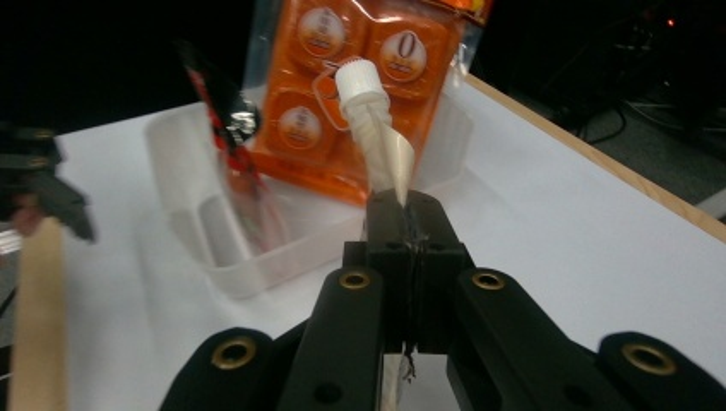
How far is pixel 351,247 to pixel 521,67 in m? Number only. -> 1.588
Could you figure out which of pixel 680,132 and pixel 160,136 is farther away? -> pixel 680,132
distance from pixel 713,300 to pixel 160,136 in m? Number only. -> 0.447
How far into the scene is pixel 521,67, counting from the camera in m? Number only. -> 1.449
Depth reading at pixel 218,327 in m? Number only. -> 0.268
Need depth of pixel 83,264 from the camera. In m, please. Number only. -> 0.305
